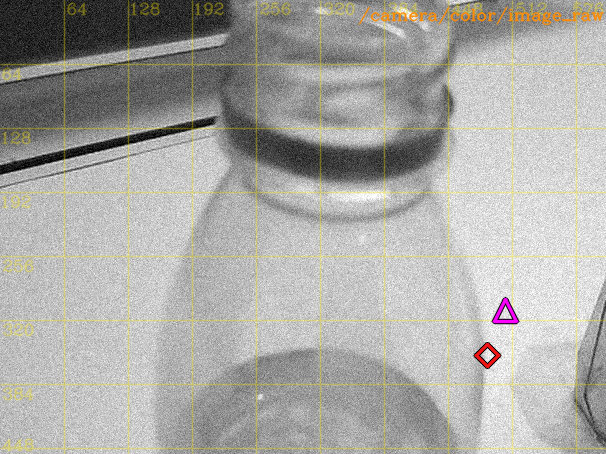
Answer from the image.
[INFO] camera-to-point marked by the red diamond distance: 336 millimeters
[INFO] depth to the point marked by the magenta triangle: 366 millimeters
